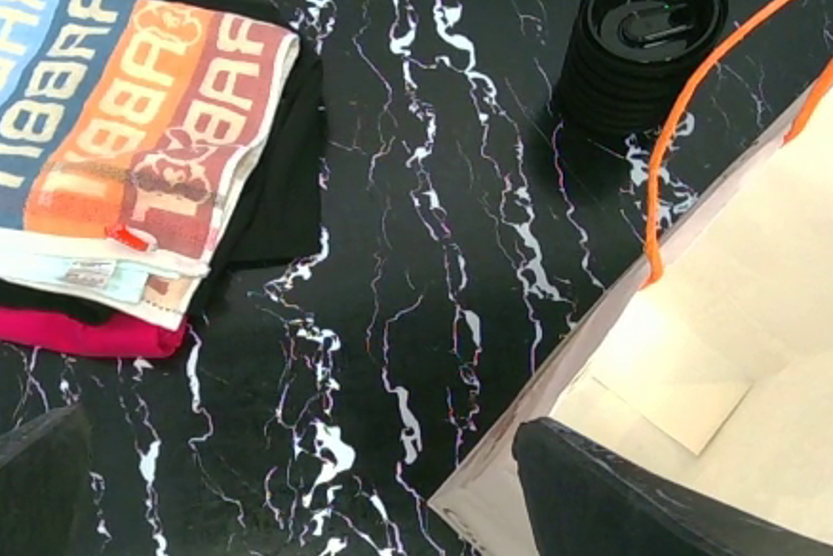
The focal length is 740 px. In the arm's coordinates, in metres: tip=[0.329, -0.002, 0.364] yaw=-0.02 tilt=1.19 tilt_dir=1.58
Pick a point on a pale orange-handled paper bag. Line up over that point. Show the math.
Pale orange-handled paper bag: pixel (754, 377)
Going straight down, the gripper lands at: (344, 538)
Offset right in the picture ~ 0.264 m
Offset up in the picture ~ 0.097 m
Picture right, in the arm's axes = (cos(yaw), sin(yaw)) = (cos(-0.02), sin(-0.02)) = (1.000, -0.020)
Picture up, in the arm's axes = (-sin(yaw), cos(yaw)) = (0.020, 1.000)
Move = offset right * picture right + offset up * picture up = 0.264 * (1.000, -0.020) + 0.097 * (0.020, 1.000) = (0.266, 0.092) m
Target = tip + move = (0.329, -0.002) + (0.266, 0.092) = (0.595, 0.090) m
Length of the move = sqrt(0.266**2 + 0.092**2) = 0.281 m
Lined up to begin with (within 0.02 m)? 0.281 >= 0.02, so no
